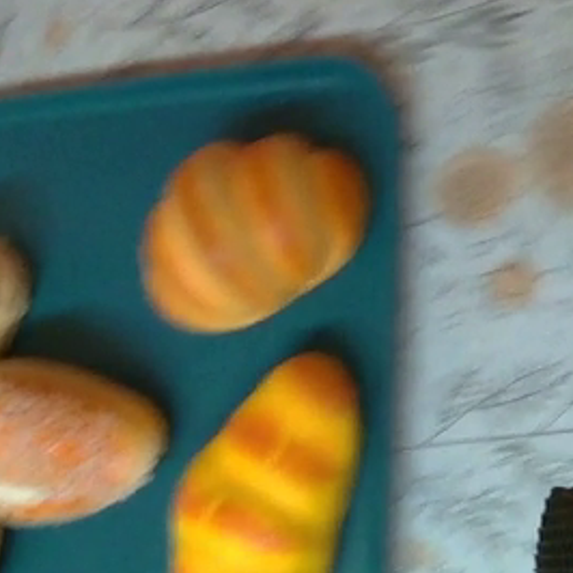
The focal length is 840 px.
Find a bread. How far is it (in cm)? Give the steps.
Position in the image: (259, 505)
Edges: (175, 501), (335, 545)
Apparent size = √((335 − 175)² + (545 − 501)²) = 166 px
True size ≈ 5.9 cm
Depth = focal length × true size / apparent size = 840 × 5.9 / 166 = 29.9 cm
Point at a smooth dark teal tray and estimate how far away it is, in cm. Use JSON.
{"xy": [59, 171], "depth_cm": 40.9}
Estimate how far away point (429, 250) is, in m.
0.31
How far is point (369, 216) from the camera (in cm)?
31.9
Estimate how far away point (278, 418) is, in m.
0.30
